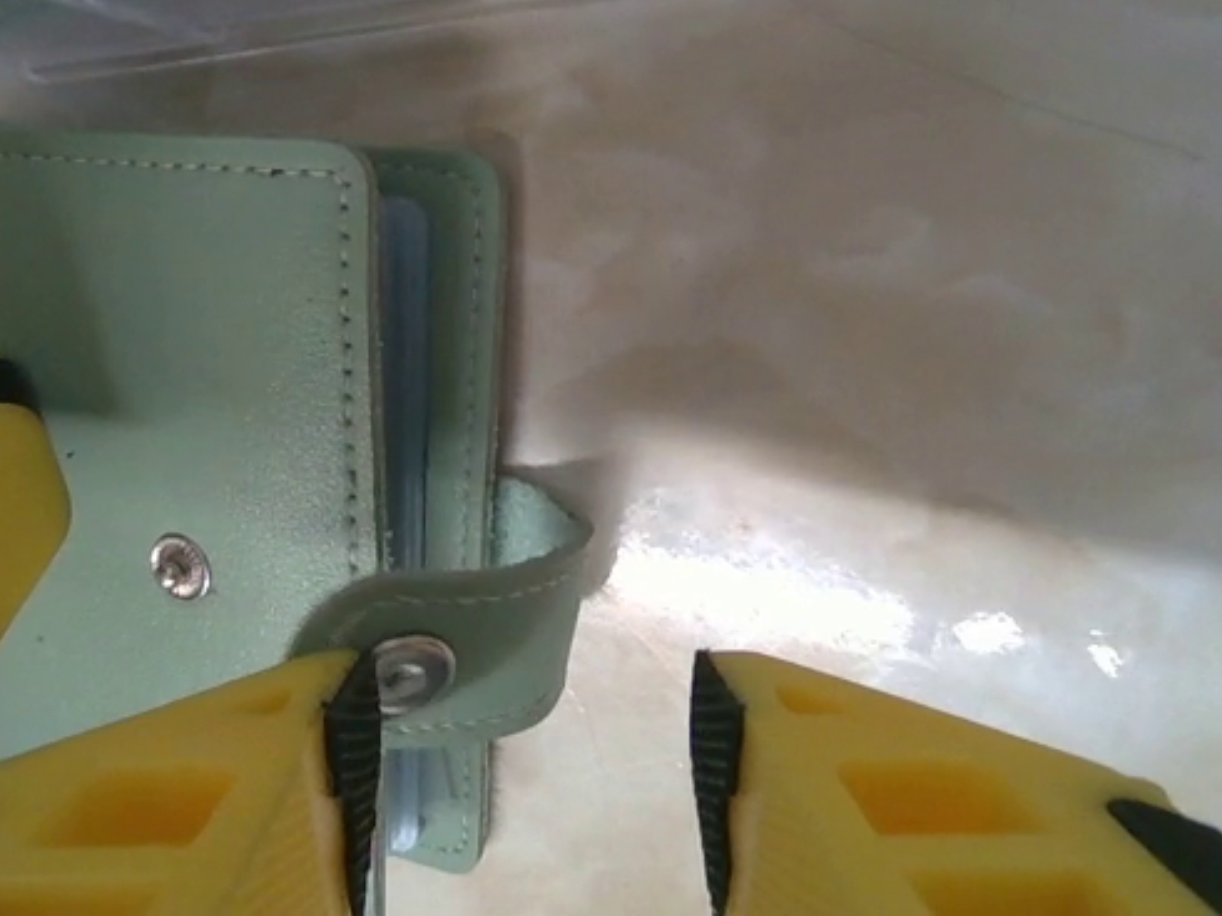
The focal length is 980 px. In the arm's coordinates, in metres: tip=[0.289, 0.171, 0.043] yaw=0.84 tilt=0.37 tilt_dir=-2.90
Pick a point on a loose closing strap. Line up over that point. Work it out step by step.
Loose closing strap: pixel (484, 630)
Going straight down, the gripper lands at: (590, 595)
Offset right in the image: about -0.009 m
Offset up in the image: about -0.002 m
Image right, in the arm's axes = (cos(yaw), sin(yaw)) = (cos(0.84), sin(0.84)) = (0.667, 0.745)
Image up, in the arm's axes = (-sin(yaw), cos(yaw)) = (-0.745, 0.667)
Move = offset right * image right + offset up * image up = -0.009 * (0.667, 0.745) + (-0.002) * (-0.745, 0.667) = (-0.005, -0.008) m
Target = tip + move = (0.289, 0.171) + (-0.005, -0.008) = (0.284, 0.163) m
Distance to move = sqrt((-0.005)^2 + (-0.008)^2) = 0.009 m
Lined up to begin with (within 0.02 m)? 0.009 < 0.02, so yes
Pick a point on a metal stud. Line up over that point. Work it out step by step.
Metal stud: pixel (177, 571)
Going straight down, the gripper lands at: (590, 595)
Offset right in the image: about -0.051 m
Offset up in the image: about -0.001 m
Image right, in the arm's axes = (cos(yaw), sin(yaw)) = (cos(0.84), sin(0.84)) = (0.667, 0.745)
Image up, in the arm's axes = (-sin(yaw), cos(yaw)) = (-0.745, 0.667)
Move = offset right * image right + offset up * image up = -0.051 * (0.667, 0.745) + (-0.001) * (-0.745, 0.667) = (-0.033, -0.039) m
Target = tip + move = (0.289, 0.171) + (-0.033, -0.039) = (0.256, 0.132) m
Distance to move = sqrt((-0.033)^2 + (-0.039)^2) = 0.051 m
Lined up to begin with (within 0.02 m)? 0.051 >= 0.02, so no
